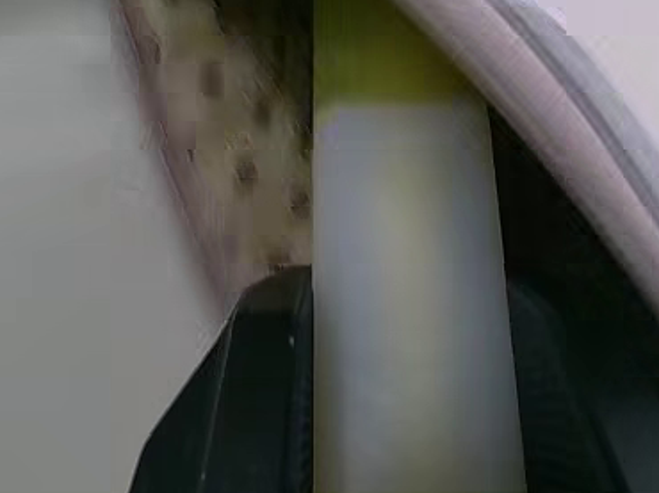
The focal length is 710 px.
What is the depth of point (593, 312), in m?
0.070
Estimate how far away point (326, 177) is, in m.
0.088
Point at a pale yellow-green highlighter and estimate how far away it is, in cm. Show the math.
Position in the image: (401, 362)
Edges: (316, 305), (506, 305)
Size in pixels = 506 - 316 = 190 px
Actual size ≈ 2.1 cm
Depth = focal length · actual size / size in pixels = 710 · 2.1 / 190 = 7.8 cm
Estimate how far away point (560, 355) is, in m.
0.065
